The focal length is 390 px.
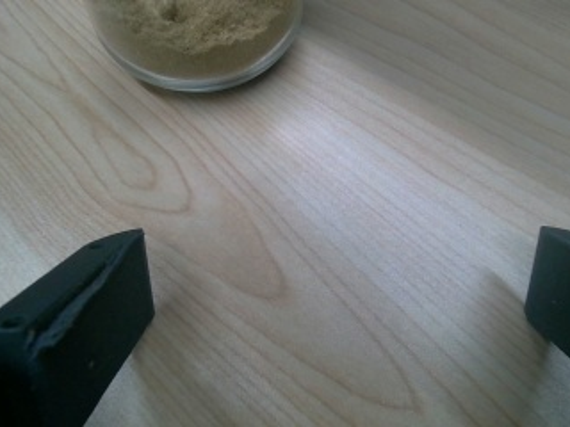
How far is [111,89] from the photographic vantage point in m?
0.133

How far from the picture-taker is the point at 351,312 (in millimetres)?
97

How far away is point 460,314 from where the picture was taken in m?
0.096

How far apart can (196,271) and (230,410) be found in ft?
0.115

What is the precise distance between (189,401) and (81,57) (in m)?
0.123

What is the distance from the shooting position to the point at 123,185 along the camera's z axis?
0.116 metres

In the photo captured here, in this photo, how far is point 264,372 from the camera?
0.301 ft

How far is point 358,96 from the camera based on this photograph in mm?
129

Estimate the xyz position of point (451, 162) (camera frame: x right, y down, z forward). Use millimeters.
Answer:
(51, -16, 117)

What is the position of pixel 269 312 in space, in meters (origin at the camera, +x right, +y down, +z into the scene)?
(-0.004, 0.025, 0.098)

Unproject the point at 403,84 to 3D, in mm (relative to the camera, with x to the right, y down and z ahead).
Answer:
(41, -45, 132)

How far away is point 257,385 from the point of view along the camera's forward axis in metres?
0.091

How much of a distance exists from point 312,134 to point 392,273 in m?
0.050

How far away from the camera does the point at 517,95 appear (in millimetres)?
128

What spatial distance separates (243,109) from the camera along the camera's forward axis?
0.420 ft

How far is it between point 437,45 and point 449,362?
0.364ft

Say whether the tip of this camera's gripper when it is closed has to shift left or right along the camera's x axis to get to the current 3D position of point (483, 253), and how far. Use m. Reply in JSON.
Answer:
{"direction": "right", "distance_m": 0.041}

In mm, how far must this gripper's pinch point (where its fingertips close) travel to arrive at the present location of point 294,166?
24

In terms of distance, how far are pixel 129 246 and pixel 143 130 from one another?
0.063 m

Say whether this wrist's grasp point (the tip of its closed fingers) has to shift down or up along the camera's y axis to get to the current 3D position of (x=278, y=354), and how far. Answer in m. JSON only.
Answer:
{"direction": "down", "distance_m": 0.028}

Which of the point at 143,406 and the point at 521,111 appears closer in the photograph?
the point at 143,406

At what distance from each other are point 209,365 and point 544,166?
0.369ft

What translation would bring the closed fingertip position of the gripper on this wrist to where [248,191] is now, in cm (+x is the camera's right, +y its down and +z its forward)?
(-2.4, -1.3, 0.2)

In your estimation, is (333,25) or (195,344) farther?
(333,25)

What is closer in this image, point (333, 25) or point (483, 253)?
point (483, 253)
